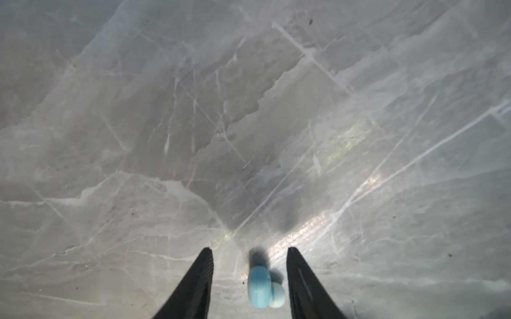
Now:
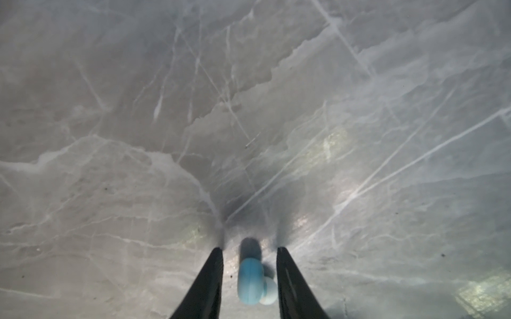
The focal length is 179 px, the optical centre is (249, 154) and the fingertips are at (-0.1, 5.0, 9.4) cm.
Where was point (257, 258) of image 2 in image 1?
[264, 266]
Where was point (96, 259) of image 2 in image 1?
[130, 272]
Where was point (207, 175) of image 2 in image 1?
[213, 196]
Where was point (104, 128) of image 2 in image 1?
[127, 165]
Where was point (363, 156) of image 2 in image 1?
[353, 166]
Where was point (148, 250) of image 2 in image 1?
[170, 263]
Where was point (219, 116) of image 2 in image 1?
[217, 145]
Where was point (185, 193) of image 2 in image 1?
[196, 212]
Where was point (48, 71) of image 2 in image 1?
[82, 125]
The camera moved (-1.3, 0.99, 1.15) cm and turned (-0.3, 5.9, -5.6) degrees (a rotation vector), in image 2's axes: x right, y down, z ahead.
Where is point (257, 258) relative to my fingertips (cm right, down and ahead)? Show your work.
Same point in image 1: (264, 266)
Lens distortion: small
With the camera's turn undone = (264, 266) rotated by (0.3, -5.9, 5.6) degrees = (235, 265)
Disparity in x = 235 - 257 = -22 px
Pixels from centre = 235 - 249 = -14 px
Depth = (focal length * move right - pixels from centre * move ahead) / disparity = (179 * (-1.3) - (-14) * 1.15) / (-22) = (-232.7 - (-16.1)) / (-22) = -216.6 / (-22) = 9.8 cm
Right of the camera: about 0.4 cm
Down from the camera: about 5.4 cm
From the fingertips = (right, down, depth) - fingertips = (0.4, 5.4, 9.8) - (-0.1, 5.0, 9.4) = (0.5, 0.4, 0.4) cm
Between the fingers? yes
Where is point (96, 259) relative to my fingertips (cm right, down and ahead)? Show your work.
Same point in image 1: (130, 272)
Lens distortion: small
With the camera's turn undone = (130, 272) rotated by (0.3, -5.9, 5.6) degrees = (90, 266)
Disparity in y = 266 - 259 = 7 px, too small to triangulate
Estimated depth: about 10.3 cm
Right of the camera: about -8.8 cm
Down from the camera: about 5.7 cm
From the fingertips = (right, down, depth) - fingertips = (-8.8, 5.7, 10.3) - (-0.1, 5.0, 9.4) = (-8.7, 0.7, 0.9) cm
Between the fingers? no
